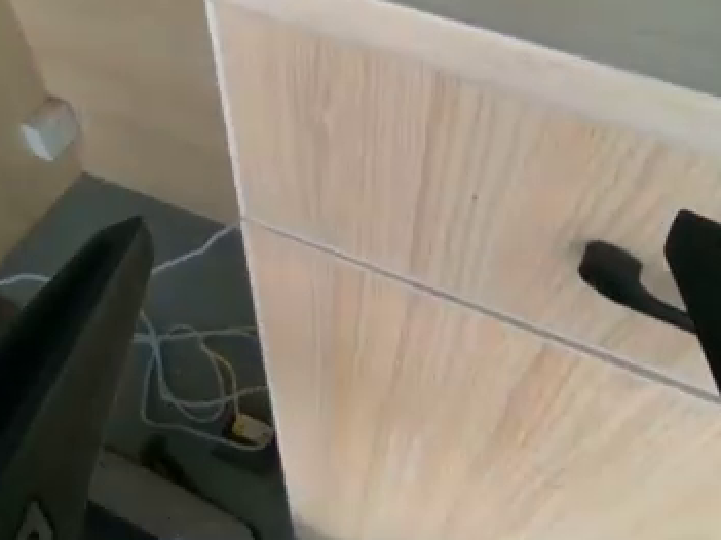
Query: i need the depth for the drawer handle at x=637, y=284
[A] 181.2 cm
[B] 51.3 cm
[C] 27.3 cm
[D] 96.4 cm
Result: C
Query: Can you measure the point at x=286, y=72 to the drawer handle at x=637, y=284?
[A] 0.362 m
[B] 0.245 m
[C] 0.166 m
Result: C
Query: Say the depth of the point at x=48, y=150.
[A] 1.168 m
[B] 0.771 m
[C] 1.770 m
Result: A
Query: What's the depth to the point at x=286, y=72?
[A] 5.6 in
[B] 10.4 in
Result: B
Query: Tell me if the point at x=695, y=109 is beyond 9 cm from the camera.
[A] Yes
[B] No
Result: A
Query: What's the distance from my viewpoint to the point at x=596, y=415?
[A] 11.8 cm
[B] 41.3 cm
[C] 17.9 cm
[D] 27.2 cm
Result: B
